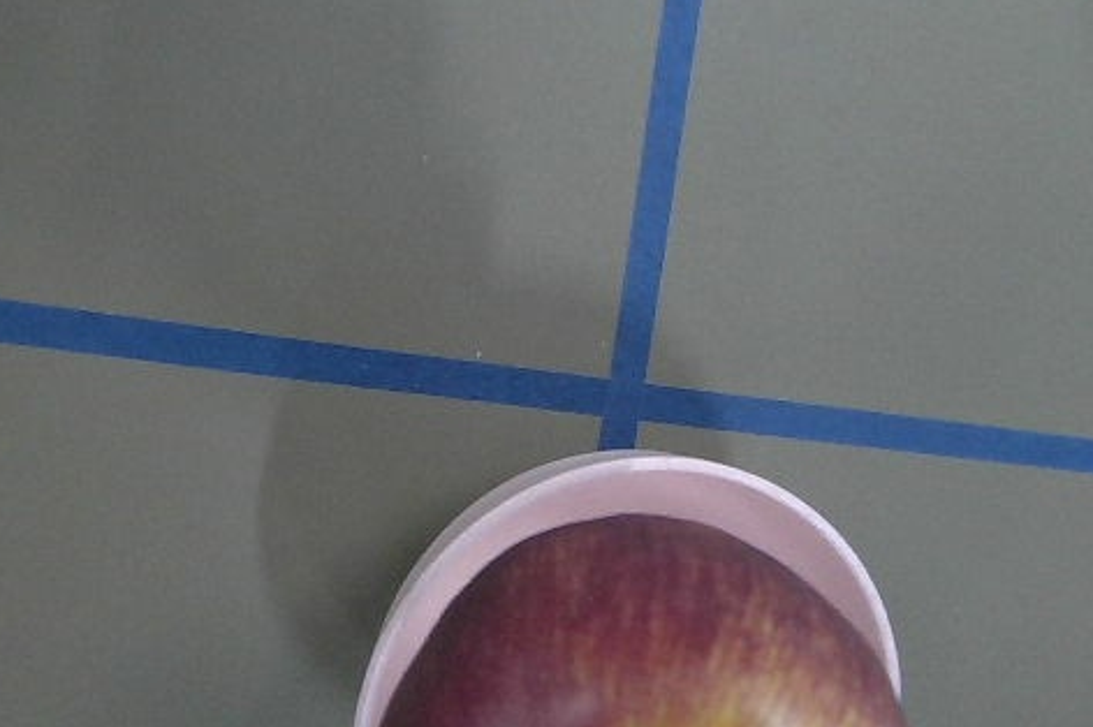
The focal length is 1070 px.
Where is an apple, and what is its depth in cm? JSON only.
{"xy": [635, 658], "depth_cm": 14.8}
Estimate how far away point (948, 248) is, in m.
0.253
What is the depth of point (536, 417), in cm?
23.8
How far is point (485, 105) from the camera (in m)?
0.228
